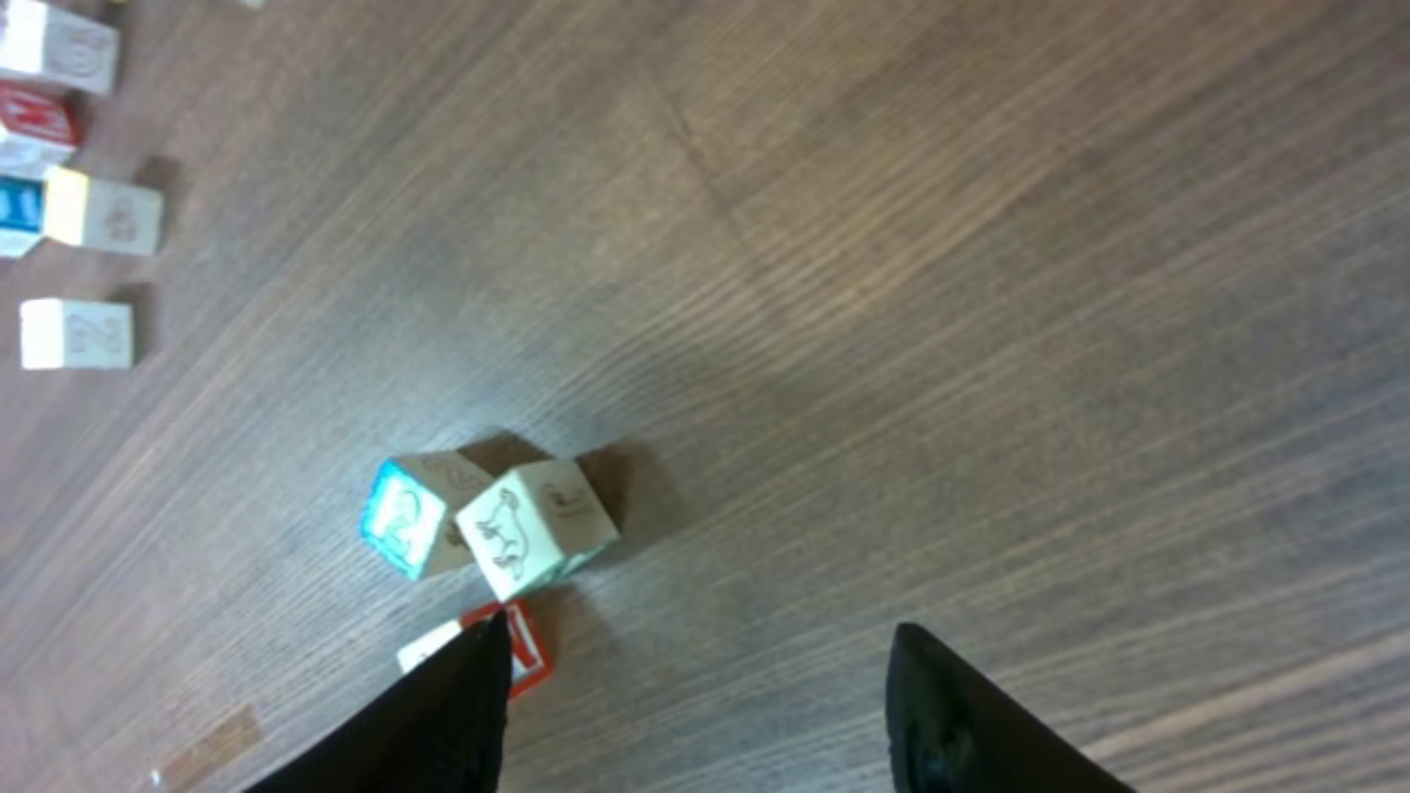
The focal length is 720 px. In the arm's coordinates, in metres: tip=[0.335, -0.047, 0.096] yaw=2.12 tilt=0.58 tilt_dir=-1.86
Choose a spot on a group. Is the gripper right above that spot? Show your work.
Group: pixel (536, 529)
Where the gripper would land: (857, 524)
Offset right in the picture: about -0.083 m
Offset up in the picture: about -0.004 m
Picture right, in the arm's axes = (cos(yaw), sin(yaw)) = (cos(2.12), sin(2.12)) = (-0.522, 0.853)
Picture up, in the arm's axes = (-sin(yaw), cos(yaw)) = (-0.853, -0.522)
Move = offset right * picture right + offset up * picture up = -0.083 * (-0.522, 0.853) + (-0.004) * (-0.853, -0.522) = (0.047, -0.069) m
Target = tip + move = (0.335, -0.047) + (0.047, -0.069) = (0.382, -0.116) m
Length of the move = sqrt(0.047^2 + (-0.069)^2) = 0.083 m
Lined up (within 0.02 m)? 0.083 >= 0.02, so no
